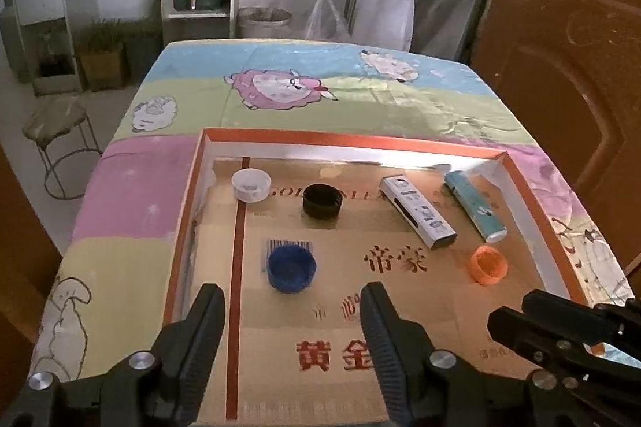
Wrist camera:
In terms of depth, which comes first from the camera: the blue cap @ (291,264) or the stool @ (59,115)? The blue cap.
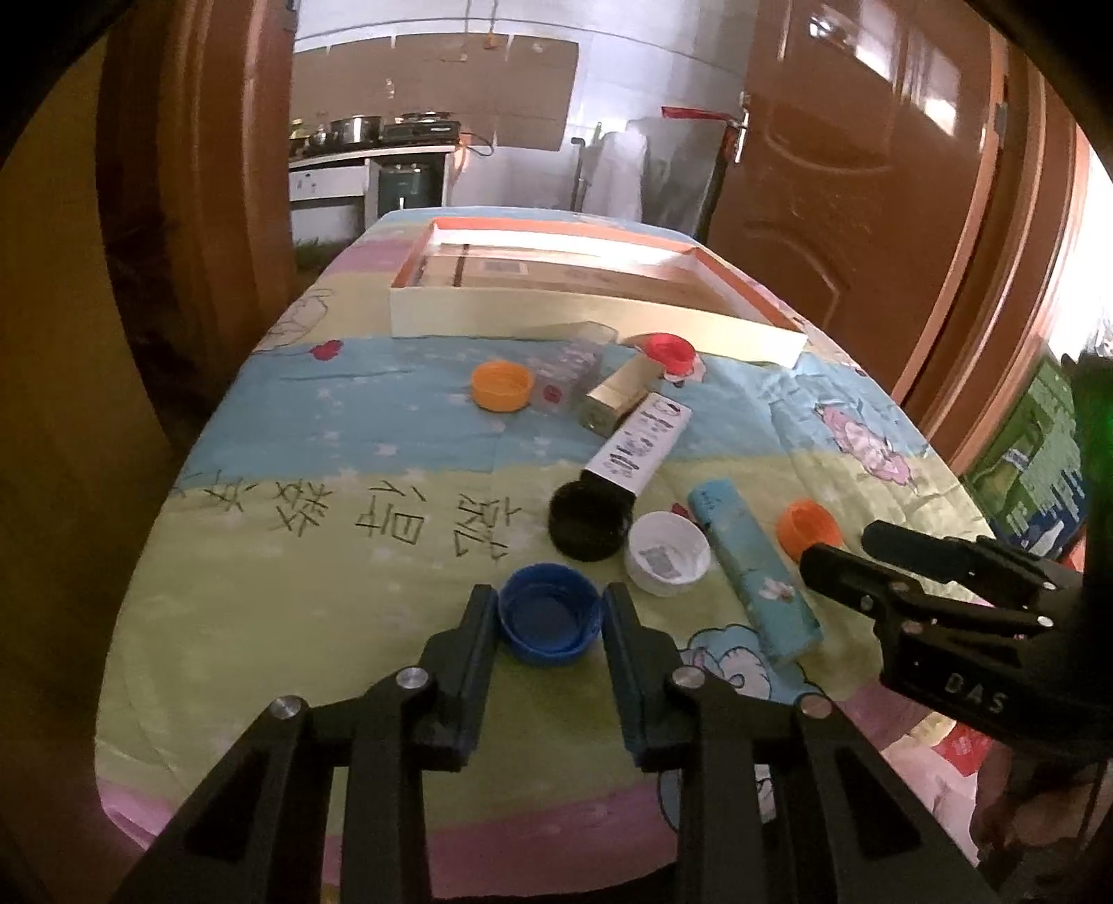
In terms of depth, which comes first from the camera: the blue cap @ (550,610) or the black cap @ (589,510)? The blue cap.
